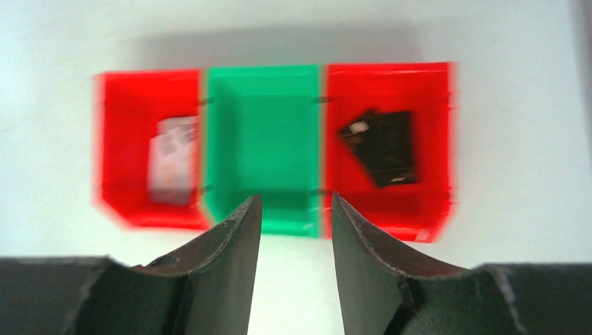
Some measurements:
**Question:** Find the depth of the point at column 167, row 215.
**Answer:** 13.9 inches

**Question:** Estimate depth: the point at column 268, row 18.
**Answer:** 14.7 inches

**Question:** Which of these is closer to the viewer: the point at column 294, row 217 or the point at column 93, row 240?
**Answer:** the point at column 294, row 217

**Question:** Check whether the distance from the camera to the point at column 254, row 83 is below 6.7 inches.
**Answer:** no

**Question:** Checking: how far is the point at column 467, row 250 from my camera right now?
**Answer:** 13.7 inches

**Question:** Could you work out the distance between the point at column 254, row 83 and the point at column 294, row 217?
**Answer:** 6.0 inches

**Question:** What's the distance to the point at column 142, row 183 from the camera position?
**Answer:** 15.0 inches

